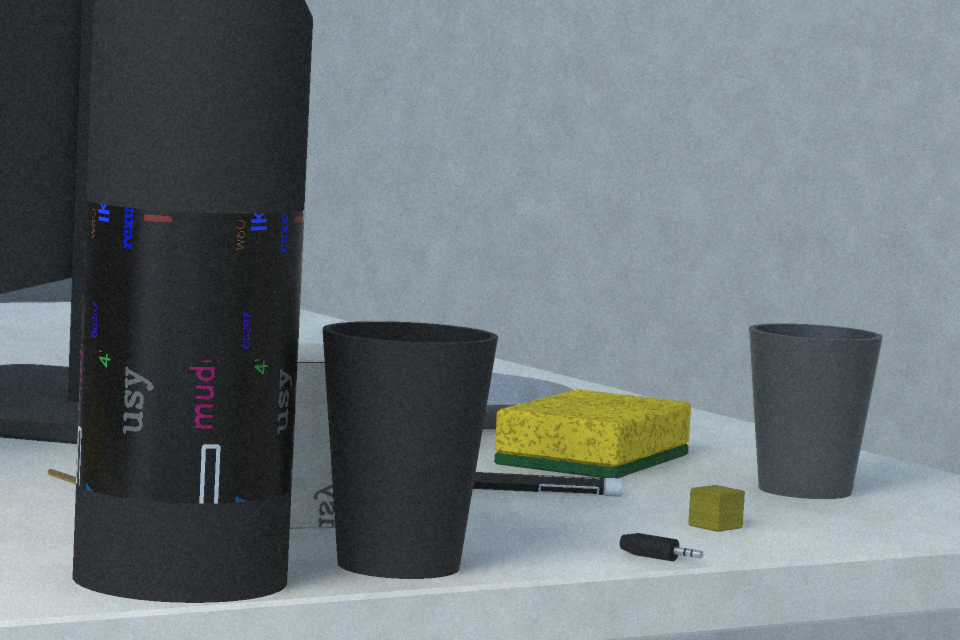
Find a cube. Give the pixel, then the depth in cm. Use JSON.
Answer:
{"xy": [716, 508], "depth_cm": 129.4}

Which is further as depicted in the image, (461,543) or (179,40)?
(461,543)

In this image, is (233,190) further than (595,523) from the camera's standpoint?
No

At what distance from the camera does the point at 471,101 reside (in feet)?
17.299

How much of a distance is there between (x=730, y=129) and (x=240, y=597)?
3.660 metres

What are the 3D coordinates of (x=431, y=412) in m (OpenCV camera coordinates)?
(-0.020, 0.038, 1.135)

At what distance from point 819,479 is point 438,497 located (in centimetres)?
31.7

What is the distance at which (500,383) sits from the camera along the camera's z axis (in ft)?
5.477

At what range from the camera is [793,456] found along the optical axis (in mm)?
1398

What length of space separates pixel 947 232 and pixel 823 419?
2958mm

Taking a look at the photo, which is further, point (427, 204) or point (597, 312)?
point (427, 204)

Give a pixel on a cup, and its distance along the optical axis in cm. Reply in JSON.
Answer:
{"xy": [810, 406], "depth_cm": 139.0}

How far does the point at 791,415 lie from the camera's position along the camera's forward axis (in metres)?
1.394

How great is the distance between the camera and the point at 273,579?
3.624 feet

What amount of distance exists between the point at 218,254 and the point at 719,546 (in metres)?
0.314

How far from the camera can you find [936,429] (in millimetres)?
4319

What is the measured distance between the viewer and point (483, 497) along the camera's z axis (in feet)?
4.442

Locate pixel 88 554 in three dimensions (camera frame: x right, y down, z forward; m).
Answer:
(-0.157, 0.094, 1.095)

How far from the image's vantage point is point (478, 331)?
3.879 feet
